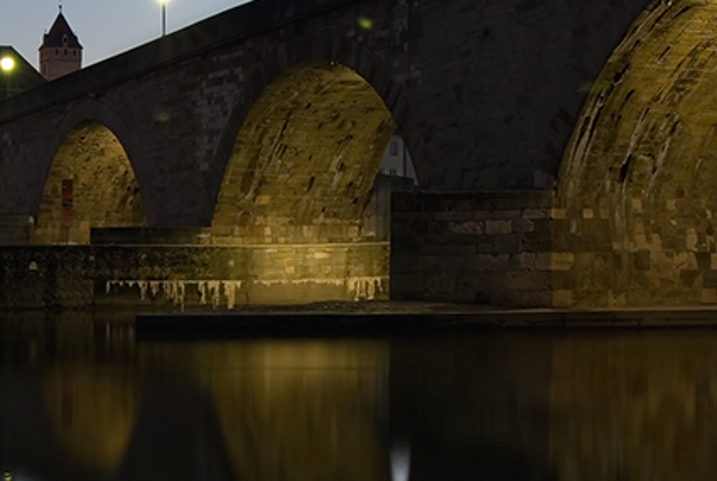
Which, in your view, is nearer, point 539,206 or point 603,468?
point 603,468

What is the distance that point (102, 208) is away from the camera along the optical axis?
40.2 m

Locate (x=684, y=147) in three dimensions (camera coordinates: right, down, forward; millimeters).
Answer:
(4070, -1155, 20131)

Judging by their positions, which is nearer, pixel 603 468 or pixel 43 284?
pixel 603 468

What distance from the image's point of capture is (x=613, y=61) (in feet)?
59.3

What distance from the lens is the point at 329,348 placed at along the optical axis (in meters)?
15.6

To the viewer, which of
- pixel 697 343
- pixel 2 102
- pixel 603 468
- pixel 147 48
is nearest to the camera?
pixel 603 468

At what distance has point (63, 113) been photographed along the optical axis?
36.4 m

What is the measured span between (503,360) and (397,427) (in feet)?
15.6

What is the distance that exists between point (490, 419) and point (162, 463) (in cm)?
242

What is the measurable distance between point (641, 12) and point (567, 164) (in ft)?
7.18

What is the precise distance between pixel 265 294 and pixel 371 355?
9804 millimetres

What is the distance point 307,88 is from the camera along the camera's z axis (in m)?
26.5

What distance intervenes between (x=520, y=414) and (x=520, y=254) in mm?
9576

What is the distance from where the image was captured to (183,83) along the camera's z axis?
2952cm

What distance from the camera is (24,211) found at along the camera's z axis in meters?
40.1

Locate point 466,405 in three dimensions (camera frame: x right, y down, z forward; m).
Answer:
(0.69, 1.07, 10.08)

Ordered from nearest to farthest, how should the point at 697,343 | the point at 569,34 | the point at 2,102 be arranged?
the point at 697,343 → the point at 569,34 → the point at 2,102

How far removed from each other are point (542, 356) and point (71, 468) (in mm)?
7153

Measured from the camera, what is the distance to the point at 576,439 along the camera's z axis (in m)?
8.42

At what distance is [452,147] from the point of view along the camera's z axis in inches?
811

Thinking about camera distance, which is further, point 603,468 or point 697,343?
point 697,343

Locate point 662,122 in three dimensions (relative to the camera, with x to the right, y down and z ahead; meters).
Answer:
(3.68, -1.43, 19.52)
